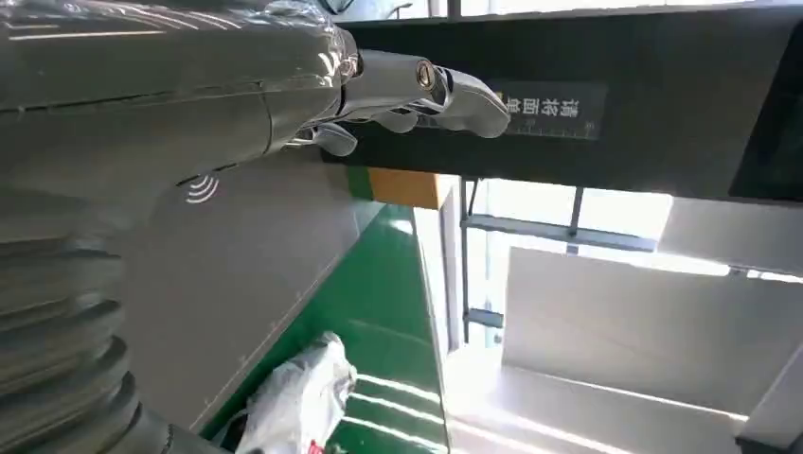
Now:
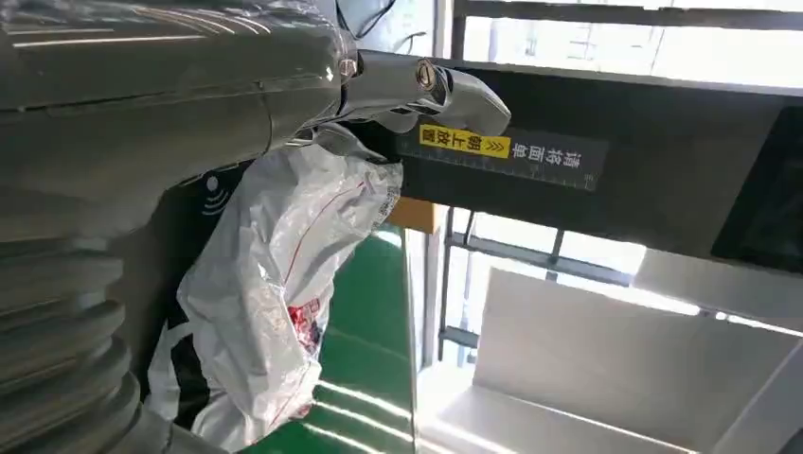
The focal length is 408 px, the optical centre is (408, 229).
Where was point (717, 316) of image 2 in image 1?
[749, 274]
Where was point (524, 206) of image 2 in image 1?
[524, 165]
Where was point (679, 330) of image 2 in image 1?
[708, 293]
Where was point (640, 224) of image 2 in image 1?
[649, 170]
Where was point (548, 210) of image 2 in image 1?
[549, 167]
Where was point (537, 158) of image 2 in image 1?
[532, 111]
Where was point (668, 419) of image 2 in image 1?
[704, 384]
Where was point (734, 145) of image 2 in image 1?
[747, 69]
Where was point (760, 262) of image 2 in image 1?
[787, 197]
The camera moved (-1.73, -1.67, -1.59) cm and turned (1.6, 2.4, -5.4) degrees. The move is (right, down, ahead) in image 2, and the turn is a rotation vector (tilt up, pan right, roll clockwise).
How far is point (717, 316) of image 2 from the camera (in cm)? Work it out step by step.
In image 1: (749, 274)
Lens distortion: small
Corrected for the turn = (749, 274) rotated by (-1.6, -2.4, 5.4) degrees = (716, 314)
Parallax in y = 314 - 316 = -2 px, too small to triangulate
Depth ≈ 210.7 cm
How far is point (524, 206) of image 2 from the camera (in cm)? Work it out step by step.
In image 1: (524, 165)
Lens distortion: small
Corrected for the turn = (524, 165) rotated by (-1.6, -2.4, 5.4) degrees = (510, 187)
Parallax in y = 187 - 206 = -19 px
Pixels from centre = 187 - 229 = -42 px
Depth = (focal length * move down - pixels from centre * move ahead) / parallax = (408 * (-1.67) - (-42) * (-1.59)) / (-19) = (-681.36 - 66.78) / (-19) = -748.14 / (-19) = 39.4 cm
